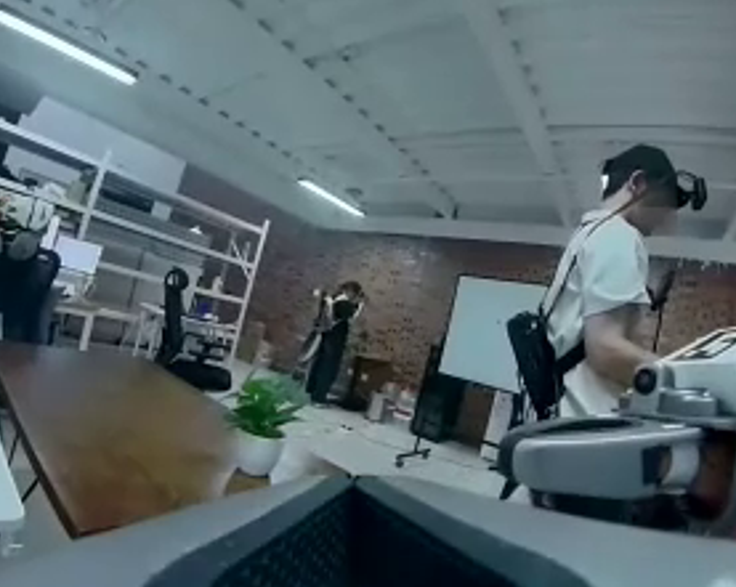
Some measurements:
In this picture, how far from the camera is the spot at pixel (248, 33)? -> ~245.4 cm
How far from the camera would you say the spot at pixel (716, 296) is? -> ~348.6 cm
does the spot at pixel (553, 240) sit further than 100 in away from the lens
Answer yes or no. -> Yes
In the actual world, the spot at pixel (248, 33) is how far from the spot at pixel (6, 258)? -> ~213.1 cm
